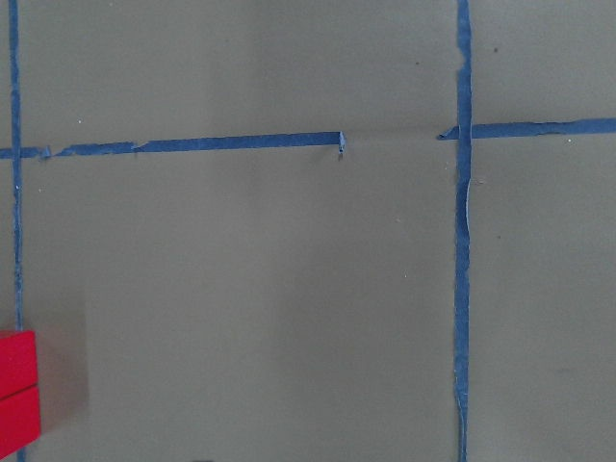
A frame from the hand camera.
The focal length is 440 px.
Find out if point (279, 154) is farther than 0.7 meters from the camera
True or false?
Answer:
false
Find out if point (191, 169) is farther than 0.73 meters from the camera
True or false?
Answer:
false
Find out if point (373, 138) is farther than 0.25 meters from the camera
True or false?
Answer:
true
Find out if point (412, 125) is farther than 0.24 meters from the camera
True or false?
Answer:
true
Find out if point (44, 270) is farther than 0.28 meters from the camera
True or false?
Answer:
true
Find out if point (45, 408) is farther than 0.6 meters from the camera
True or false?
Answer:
false
